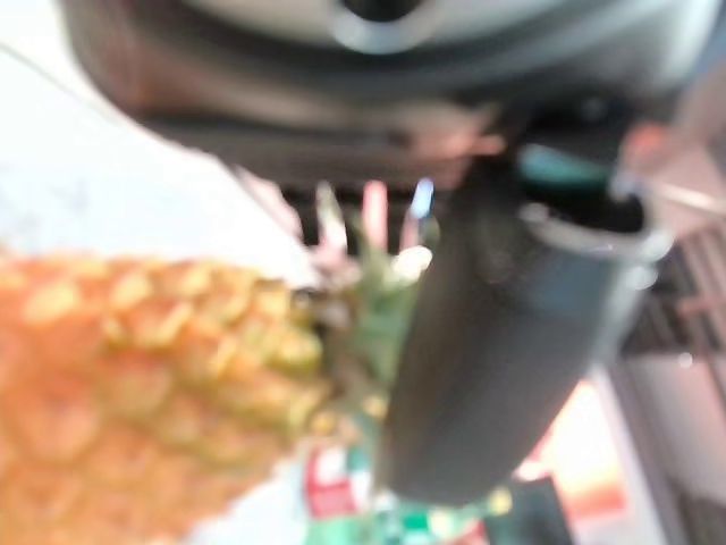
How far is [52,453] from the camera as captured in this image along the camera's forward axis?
7.9 centimetres

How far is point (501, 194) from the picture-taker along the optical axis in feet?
0.16

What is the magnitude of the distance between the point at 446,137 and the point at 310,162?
26 mm

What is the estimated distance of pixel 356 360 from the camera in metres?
0.12

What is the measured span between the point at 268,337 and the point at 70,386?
0.05 m

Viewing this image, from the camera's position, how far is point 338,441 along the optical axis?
12.0 cm

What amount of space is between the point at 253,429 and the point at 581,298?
0.307 feet

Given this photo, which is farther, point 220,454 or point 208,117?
point 220,454

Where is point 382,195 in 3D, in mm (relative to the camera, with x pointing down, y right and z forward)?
(-30, 1, 114)

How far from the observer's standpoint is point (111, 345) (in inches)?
3.54

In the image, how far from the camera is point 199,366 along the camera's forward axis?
0.10 m

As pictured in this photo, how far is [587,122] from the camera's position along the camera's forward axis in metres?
0.05

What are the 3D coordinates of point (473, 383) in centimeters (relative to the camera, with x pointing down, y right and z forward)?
(1.7, 1.7, 6.0)

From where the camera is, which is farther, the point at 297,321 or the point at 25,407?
the point at 297,321

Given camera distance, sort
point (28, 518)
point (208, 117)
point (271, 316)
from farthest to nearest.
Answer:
point (271, 316) → point (28, 518) → point (208, 117)

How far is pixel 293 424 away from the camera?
0.356ft

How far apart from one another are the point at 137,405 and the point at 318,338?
5.6 cm

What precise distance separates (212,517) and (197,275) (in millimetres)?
74

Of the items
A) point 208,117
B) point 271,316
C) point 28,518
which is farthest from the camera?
point 271,316

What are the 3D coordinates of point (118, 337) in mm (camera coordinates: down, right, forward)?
(14, -69, 91)

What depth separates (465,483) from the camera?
0.257 ft

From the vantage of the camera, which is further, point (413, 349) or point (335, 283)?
point (335, 283)
